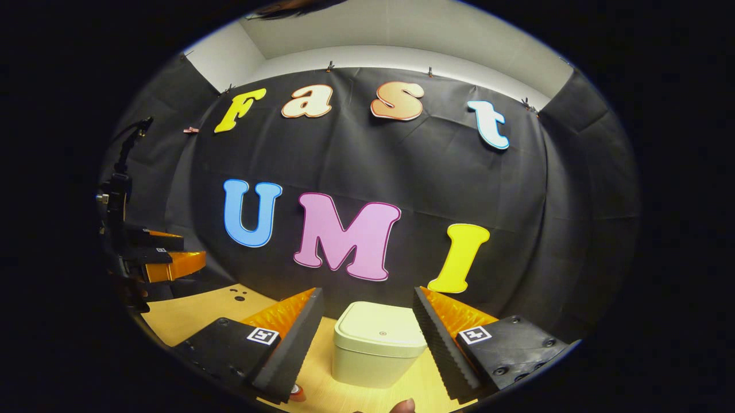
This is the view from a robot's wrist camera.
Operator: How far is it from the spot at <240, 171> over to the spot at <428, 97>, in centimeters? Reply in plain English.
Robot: Taking depth into account, the spot at <240, 171> and the spot at <428, 97> are 85.2 centimeters apart.
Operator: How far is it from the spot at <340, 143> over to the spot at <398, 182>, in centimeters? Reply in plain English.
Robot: Taking depth into account, the spot at <340, 143> and the spot at <398, 182> are 25.8 centimeters apart.
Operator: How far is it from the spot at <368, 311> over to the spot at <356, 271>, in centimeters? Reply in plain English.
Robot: Taking depth into account, the spot at <368, 311> and the spot at <356, 271> are 22.7 centimeters apart.
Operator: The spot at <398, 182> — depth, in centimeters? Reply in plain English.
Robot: The camera sees the spot at <398, 182> at a depth of 59.6 centimeters.
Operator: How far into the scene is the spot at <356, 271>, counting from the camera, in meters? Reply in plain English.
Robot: Relative to the camera, the spot at <356, 271> sits at a depth of 0.631 meters.
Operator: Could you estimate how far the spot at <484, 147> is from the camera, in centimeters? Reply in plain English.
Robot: The z-distance from the camera to the spot at <484, 147> is 55.7 centimeters.
